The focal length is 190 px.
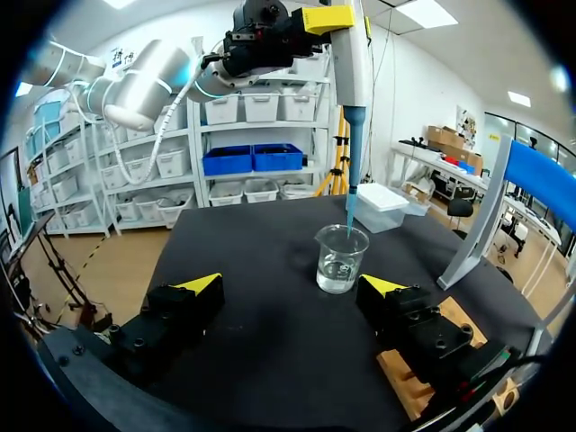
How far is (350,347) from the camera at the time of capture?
0.17 m

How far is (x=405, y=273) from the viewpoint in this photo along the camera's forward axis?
27.5cm

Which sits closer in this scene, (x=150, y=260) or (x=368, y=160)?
(x=150, y=260)

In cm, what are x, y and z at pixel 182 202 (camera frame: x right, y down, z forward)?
(-106.7, -7.3, 163.2)

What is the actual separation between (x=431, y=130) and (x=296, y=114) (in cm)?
244.3

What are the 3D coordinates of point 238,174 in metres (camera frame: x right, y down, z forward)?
(-0.445, -0.305, 1.537)

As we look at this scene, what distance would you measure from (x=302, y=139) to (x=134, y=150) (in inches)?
79.49

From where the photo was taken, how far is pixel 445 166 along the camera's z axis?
1.38 m

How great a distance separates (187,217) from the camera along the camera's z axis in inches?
16.98

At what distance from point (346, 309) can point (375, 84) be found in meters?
2.71

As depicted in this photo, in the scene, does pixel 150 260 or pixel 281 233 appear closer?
pixel 281 233

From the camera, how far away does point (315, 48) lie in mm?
182

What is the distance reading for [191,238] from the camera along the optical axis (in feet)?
1.17

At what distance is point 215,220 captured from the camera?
0.42 meters

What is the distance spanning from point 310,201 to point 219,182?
161.0cm

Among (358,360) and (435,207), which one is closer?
(358,360)

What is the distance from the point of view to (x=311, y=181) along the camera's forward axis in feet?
7.37
